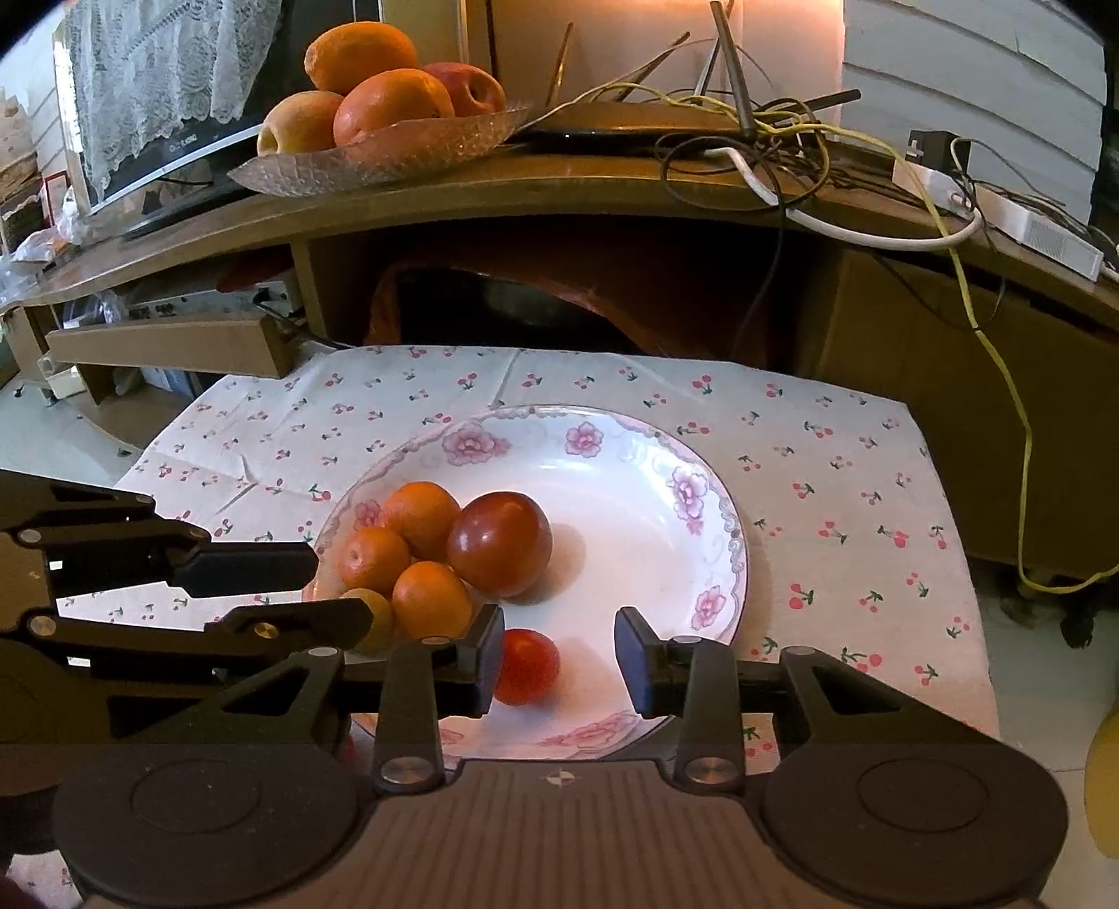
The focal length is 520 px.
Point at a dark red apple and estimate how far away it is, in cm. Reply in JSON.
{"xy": [499, 542], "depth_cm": 19.7}
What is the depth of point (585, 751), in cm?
14.4
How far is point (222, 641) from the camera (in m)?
0.100
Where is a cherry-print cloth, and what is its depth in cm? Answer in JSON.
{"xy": [840, 489], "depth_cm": 25.2}
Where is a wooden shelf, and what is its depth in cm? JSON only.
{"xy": [560, 188], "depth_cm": 27.2}
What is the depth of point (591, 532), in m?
0.236
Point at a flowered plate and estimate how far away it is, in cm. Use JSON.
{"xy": [707, 503], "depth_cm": 21.3}
